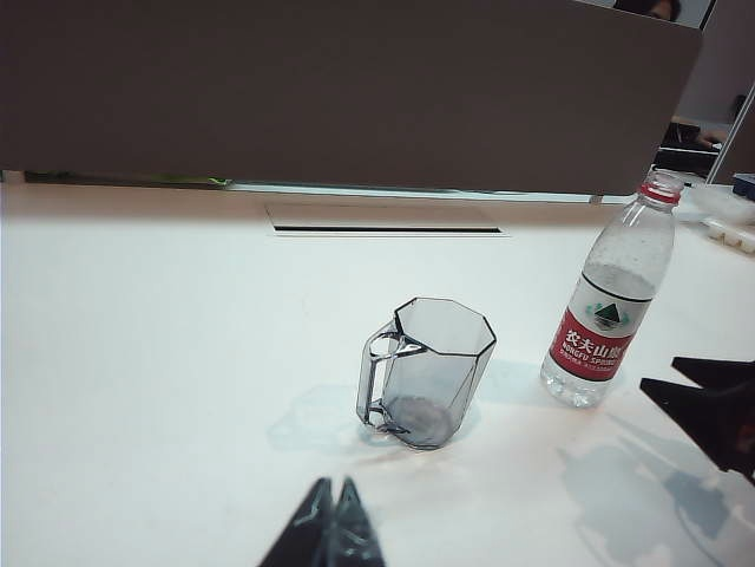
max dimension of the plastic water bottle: 22.9 cm
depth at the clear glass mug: 39.1 cm
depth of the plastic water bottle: 45.8 cm
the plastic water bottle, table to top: 21.9 cm
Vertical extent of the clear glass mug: 10.2 cm
